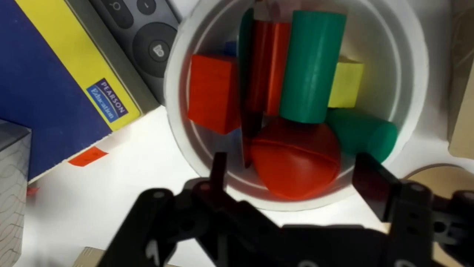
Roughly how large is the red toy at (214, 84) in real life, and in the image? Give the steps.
Real size ~ 4.2 cm
Endpoints: (213, 130), (215, 55)
Size in the image = sqrt((215 - 213)**2 + (130 - 55)**2) = 75 px
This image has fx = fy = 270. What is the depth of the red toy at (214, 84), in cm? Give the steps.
Distance = focal length * real size / size in the image = 270 * 4.2 / 75 = 15.1 cm
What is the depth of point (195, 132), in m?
0.180
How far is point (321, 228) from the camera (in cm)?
9.6
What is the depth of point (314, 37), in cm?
14.6
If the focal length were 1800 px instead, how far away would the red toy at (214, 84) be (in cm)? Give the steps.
Distance = focal length * real size / size in the image = 1800 * 4.2 / 75 = 100.8 cm
